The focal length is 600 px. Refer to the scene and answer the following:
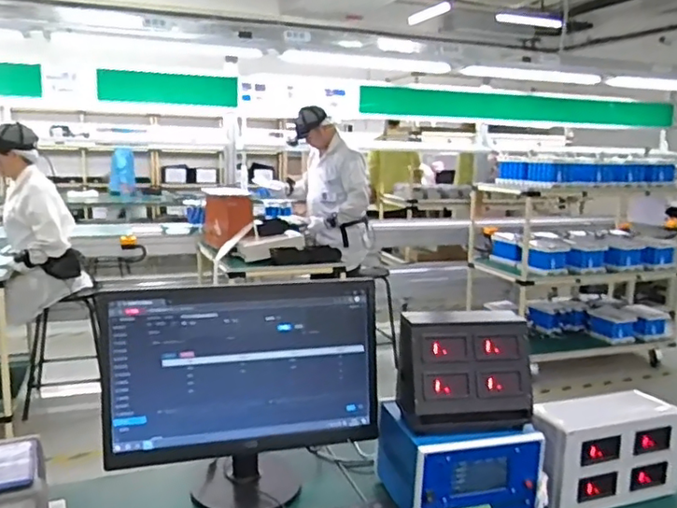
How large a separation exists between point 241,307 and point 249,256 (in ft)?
6.198

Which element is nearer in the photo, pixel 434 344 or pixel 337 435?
pixel 434 344

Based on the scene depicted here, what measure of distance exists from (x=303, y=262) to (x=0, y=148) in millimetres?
1422

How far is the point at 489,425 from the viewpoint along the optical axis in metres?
0.906

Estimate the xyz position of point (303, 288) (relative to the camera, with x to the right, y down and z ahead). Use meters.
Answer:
(-0.058, 0.056, 0.962)

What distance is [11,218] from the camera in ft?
8.434

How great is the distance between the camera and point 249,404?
3.096 feet

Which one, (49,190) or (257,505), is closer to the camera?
(257,505)

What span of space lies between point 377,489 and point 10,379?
217.8 cm

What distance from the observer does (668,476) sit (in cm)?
99.9

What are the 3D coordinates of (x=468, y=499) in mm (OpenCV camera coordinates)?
(194, 367, 895)

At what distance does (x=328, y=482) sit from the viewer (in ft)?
3.374

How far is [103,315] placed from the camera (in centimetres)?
88.2

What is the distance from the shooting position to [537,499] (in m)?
0.913

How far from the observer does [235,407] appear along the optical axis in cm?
93.9

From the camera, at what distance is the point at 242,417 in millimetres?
940

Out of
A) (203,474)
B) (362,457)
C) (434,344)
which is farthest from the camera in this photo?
(362,457)

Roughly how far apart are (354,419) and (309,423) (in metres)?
0.078

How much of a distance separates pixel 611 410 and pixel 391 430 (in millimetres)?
405

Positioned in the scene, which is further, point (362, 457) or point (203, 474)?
point (362, 457)

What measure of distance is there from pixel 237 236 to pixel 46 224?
83.3 centimetres

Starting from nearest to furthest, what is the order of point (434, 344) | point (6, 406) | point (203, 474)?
1. point (434, 344)
2. point (203, 474)
3. point (6, 406)

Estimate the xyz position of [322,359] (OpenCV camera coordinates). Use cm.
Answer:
(-2.6, 17.2, 97.3)
